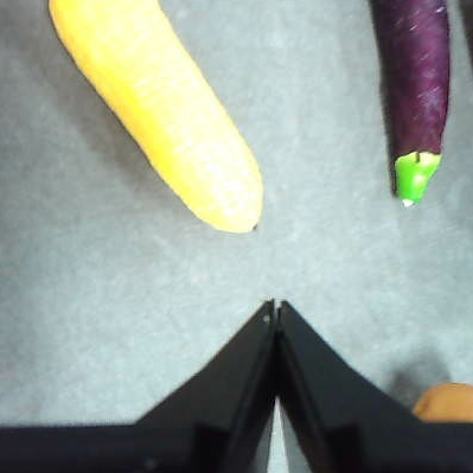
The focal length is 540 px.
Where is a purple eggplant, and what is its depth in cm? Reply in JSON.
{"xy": [409, 44], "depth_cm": 31.5}
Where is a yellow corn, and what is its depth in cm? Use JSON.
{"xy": [154, 91], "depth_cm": 22.7}
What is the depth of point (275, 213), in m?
0.283
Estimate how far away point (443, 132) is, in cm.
32.1
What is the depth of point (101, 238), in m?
0.238
